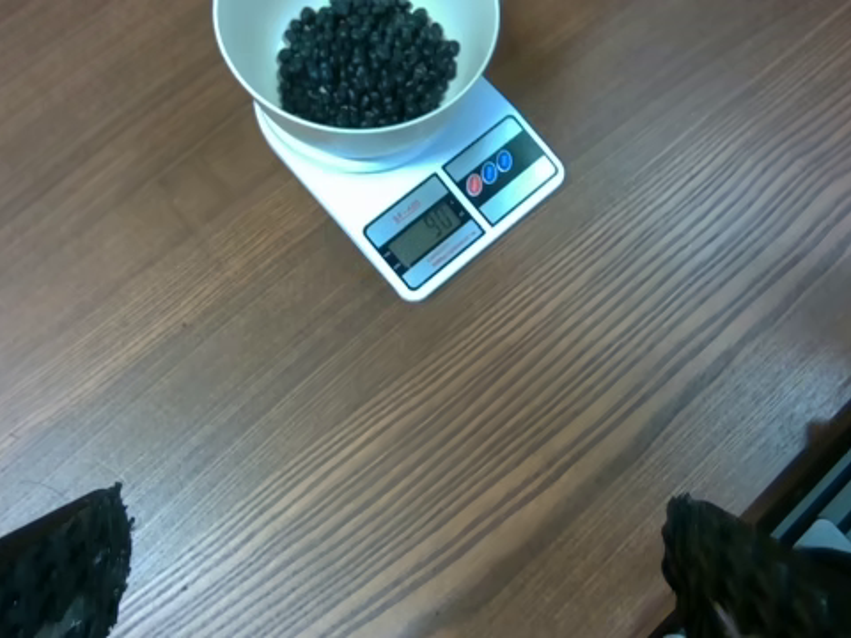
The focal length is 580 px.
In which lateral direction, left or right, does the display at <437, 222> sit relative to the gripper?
right
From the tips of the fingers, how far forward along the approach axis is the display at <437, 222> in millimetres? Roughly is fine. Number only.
314
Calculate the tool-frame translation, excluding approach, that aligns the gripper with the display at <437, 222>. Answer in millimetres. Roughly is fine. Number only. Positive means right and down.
[18, 41]
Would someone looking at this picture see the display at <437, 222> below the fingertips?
no
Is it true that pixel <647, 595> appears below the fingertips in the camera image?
yes
